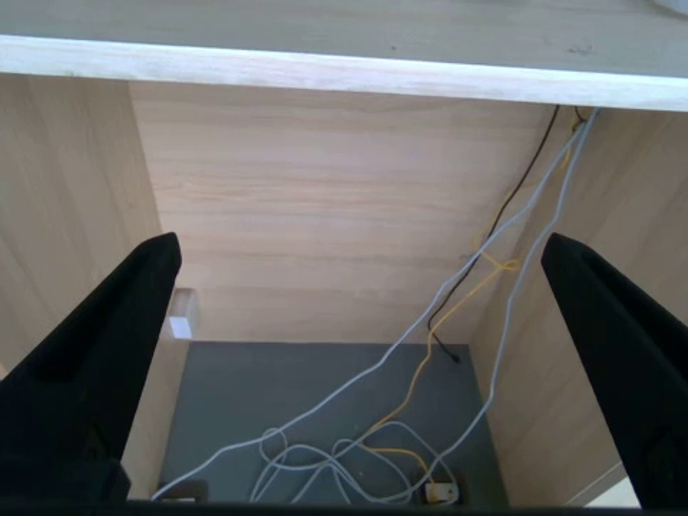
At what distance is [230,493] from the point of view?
3.253 feet

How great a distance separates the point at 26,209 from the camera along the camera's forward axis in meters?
0.466

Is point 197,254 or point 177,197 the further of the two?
point 197,254

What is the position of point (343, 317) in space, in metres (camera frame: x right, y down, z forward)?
(0.002, 0.147, 1.164)

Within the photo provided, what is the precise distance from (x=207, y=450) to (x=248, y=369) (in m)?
0.208

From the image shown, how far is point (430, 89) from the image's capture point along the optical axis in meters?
0.234

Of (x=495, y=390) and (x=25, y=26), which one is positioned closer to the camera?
(x=25, y=26)

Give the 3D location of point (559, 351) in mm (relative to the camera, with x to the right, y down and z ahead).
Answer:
(387, 169, 867)

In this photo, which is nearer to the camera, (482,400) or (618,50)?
(618,50)

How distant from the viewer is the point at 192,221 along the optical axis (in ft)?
3.017

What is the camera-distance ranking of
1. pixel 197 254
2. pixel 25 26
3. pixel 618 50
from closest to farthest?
pixel 25 26 < pixel 618 50 < pixel 197 254

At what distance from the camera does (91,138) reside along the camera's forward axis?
60.7cm

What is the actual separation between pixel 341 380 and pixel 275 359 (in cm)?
17.1

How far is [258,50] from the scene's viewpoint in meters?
0.218

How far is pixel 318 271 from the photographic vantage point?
3.425ft

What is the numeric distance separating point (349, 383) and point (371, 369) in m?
0.070

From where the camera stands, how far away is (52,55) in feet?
0.706

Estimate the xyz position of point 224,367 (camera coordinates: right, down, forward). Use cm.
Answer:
(-28.7, 26.9, 116.1)

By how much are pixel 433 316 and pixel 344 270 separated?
272mm

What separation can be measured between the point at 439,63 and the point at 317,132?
601 mm

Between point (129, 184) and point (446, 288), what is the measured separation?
701mm

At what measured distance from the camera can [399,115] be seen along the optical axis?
79.8cm

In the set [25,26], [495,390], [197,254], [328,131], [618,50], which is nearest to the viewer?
[25,26]
